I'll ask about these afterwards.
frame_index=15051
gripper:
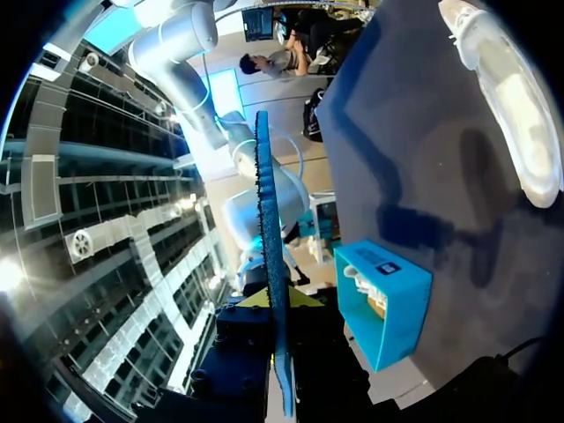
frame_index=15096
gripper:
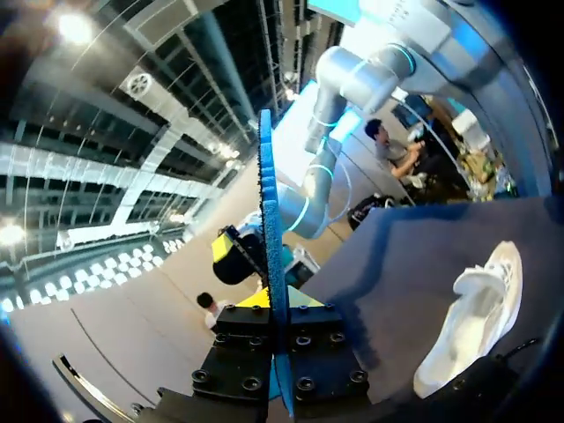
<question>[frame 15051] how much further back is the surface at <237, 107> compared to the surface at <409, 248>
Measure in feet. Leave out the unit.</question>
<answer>4</answer>
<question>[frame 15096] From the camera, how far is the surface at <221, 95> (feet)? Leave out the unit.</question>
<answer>15</answer>
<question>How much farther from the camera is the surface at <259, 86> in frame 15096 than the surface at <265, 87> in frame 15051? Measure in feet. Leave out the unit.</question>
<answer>12</answer>
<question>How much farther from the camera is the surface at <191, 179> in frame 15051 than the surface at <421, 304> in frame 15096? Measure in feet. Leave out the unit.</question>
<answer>21</answer>
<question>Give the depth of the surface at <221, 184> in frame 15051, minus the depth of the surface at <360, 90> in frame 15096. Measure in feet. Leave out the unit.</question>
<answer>6</answer>
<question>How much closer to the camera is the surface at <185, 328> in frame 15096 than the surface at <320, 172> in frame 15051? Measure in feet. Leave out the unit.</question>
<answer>2</answer>
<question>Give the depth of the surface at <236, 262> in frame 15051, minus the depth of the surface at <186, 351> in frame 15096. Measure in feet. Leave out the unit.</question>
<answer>4</answer>
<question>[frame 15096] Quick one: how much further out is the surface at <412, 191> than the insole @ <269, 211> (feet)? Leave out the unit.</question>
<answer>6</answer>
